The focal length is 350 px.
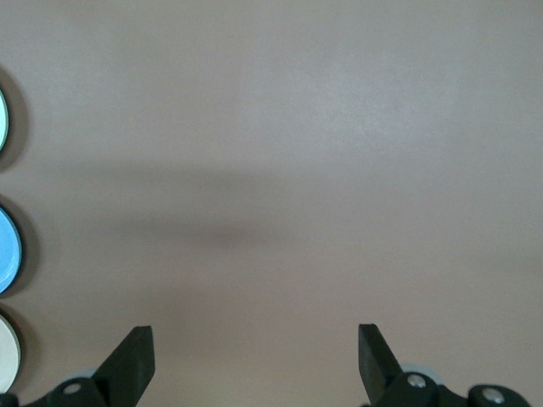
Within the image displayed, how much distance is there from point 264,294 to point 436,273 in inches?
11.40

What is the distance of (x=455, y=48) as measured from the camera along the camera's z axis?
51.1 cm

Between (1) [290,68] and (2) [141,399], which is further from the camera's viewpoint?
(2) [141,399]

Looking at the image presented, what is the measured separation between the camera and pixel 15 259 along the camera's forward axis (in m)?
0.586

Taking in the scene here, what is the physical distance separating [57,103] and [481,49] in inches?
25.99

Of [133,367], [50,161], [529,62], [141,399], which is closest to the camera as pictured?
[133,367]

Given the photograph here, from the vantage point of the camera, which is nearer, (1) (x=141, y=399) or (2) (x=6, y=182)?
(2) (x=6, y=182)

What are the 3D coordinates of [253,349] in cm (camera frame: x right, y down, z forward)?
(-3.2, 25.7, 61.3)

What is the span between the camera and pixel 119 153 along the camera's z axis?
0.567 meters

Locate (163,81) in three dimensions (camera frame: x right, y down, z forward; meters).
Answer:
(-0.167, -0.189, 0.543)

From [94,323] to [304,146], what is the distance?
18.86 inches

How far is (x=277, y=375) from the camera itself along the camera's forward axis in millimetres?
620

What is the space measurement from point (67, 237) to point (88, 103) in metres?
0.228

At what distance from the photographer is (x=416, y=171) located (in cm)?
54.7

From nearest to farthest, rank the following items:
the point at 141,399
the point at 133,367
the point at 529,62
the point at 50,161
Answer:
the point at 133,367 < the point at 529,62 < the point at 50,161 < the point at 141,399

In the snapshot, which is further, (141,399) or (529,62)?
(141,399)

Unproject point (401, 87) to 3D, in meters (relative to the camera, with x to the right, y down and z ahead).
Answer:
(0.199, -0.177, 0.526)

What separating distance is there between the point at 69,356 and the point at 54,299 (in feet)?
0.365

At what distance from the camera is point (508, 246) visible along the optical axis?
1.837 feet

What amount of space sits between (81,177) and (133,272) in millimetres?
178

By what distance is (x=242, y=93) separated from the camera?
0.540 metres

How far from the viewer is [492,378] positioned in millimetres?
602

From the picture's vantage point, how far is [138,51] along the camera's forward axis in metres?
0.537
